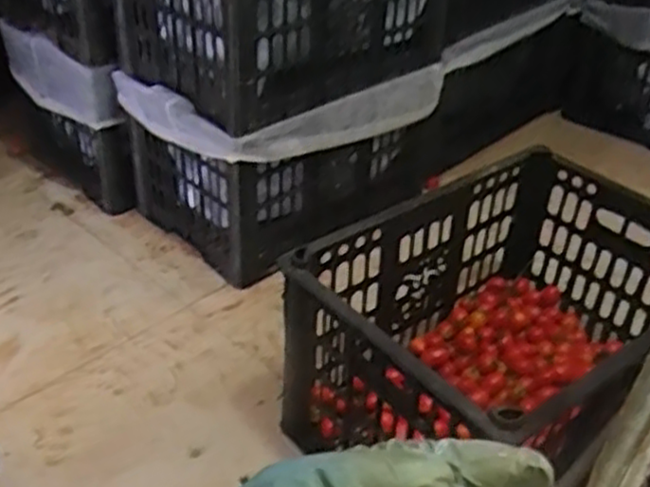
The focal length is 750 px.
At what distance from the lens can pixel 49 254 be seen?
1315 mm

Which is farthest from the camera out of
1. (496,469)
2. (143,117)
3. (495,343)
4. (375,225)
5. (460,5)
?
(460,5)

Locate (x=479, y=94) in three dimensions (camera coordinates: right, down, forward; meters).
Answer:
(0.310, -0.298, 1.524)

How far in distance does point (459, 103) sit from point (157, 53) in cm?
59.6

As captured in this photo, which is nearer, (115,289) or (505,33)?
(115,289)

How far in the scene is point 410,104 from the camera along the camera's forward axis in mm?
1334

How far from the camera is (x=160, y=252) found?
1327 millimetres

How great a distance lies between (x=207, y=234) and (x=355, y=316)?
1.551 feet

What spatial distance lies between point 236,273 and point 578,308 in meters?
0.55

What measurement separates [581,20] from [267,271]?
96.5 cm

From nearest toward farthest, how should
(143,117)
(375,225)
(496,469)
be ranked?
1. (496,469)
2. (375,225)
3. (143,117)

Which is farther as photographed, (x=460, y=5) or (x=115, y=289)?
(x=460, y=5)

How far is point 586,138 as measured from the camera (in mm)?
1703

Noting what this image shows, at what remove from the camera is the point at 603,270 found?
1.09m

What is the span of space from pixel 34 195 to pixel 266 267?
1.679ft

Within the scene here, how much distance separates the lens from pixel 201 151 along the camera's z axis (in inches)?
45.48

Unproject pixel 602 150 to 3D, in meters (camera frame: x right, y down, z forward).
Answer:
(0.617, -0.208, 1.706)

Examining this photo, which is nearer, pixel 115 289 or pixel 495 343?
pixel 495 343

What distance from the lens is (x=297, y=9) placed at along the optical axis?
42.75 inches

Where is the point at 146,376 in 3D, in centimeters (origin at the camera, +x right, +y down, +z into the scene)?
(-25.9, 19.3, 107.3)

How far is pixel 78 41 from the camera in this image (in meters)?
1.29

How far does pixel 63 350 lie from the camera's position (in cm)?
111.8

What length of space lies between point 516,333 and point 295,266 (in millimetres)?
422
